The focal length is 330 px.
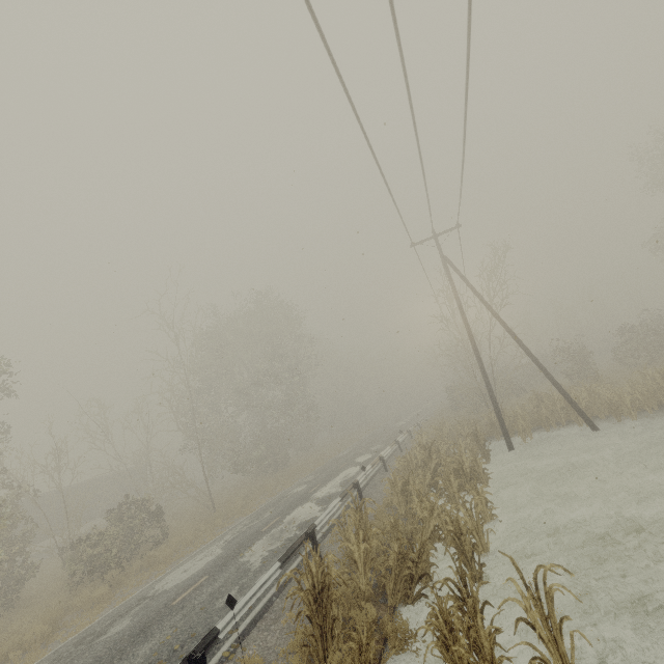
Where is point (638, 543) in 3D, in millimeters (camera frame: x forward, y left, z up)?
(7582, -7002, -4822)

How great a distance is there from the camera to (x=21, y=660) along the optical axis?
1061 cm

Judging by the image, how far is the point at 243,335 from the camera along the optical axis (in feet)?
111

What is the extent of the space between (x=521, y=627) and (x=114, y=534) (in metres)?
18.6

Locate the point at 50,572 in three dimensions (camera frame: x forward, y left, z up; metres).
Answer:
(22.64, 19.21, -16.38)

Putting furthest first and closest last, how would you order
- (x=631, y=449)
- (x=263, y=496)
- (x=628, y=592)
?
(x=263, y=496) → (x=631, y=449) → (x=628, y=592)

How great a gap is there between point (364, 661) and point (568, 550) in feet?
19.3

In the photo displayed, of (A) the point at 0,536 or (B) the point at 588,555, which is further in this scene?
(A) the point at 0,536

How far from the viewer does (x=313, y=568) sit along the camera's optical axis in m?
6.64

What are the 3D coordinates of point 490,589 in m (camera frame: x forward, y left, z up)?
(7.69, -3.66, -5.97)

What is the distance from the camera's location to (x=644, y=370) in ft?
53.5

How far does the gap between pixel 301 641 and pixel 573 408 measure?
1548 cm

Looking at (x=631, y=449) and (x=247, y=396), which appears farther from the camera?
(x=247, y=396)

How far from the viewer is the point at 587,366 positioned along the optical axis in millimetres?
26594

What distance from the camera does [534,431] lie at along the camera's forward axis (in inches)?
749

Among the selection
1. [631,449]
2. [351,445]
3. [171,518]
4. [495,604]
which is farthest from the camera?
[351,445]

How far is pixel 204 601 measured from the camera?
32.6ft

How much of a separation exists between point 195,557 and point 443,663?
1242cm

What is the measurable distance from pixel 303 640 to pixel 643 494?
32.5 ft

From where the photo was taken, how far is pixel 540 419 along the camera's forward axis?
1814 cm

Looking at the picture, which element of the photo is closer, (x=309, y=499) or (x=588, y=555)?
(x=588, y=555)

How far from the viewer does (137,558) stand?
17.5m

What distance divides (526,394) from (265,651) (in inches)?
1127
